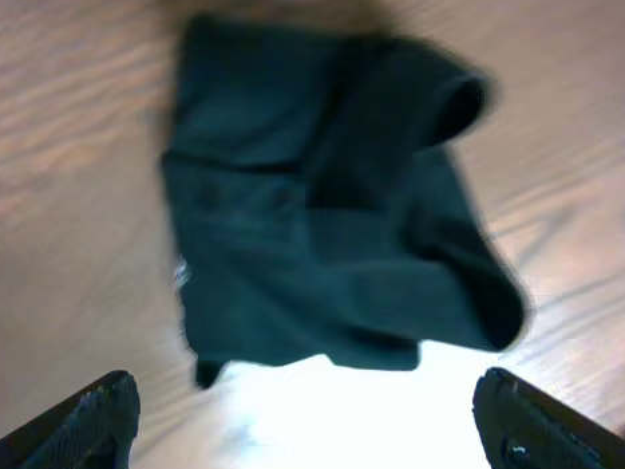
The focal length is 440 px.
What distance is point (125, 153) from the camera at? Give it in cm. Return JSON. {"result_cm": 27.2}
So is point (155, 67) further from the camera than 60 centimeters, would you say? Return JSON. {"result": false}
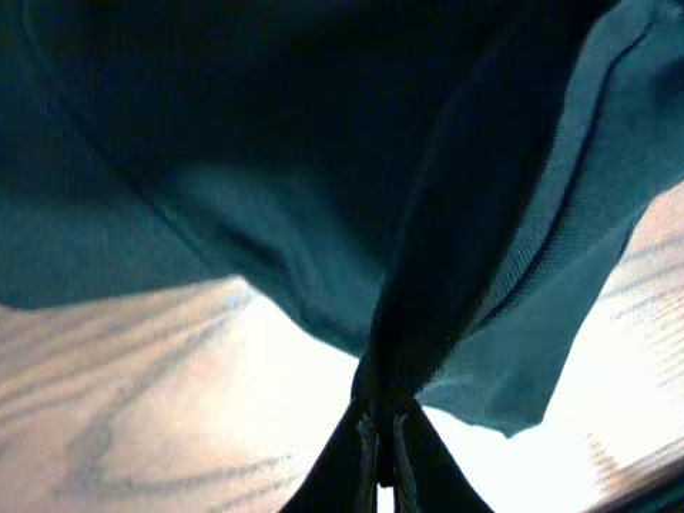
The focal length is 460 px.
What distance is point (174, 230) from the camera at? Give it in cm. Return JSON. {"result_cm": 17.0}
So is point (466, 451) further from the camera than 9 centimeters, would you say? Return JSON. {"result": true}
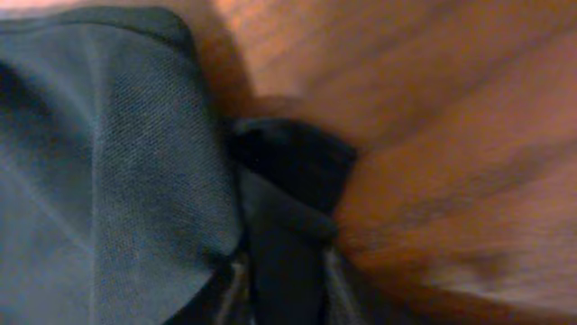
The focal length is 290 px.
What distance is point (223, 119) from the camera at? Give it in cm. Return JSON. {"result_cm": 10.2}
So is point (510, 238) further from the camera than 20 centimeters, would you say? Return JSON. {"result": false}
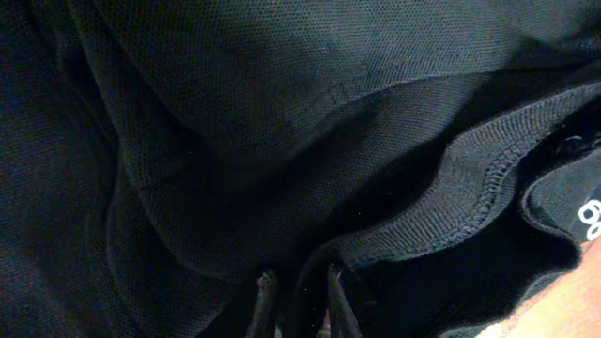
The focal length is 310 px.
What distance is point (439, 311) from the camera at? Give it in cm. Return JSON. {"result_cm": 10.8}
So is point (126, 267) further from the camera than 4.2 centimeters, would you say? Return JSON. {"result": true}
